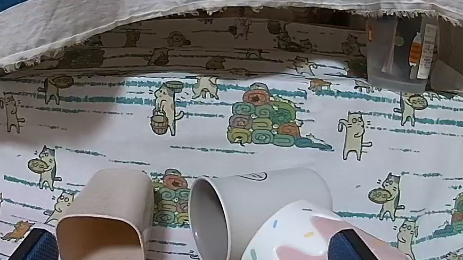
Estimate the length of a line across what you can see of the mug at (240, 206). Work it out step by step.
True size ≈ 12.1 cm
Edge pixels: (193, 236), (304, 168)
Apparent size = √((304 − 193)² + (236 − 168)²) = 130 px
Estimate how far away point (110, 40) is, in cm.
47.2
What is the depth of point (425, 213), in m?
0.301
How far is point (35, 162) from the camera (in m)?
0.363
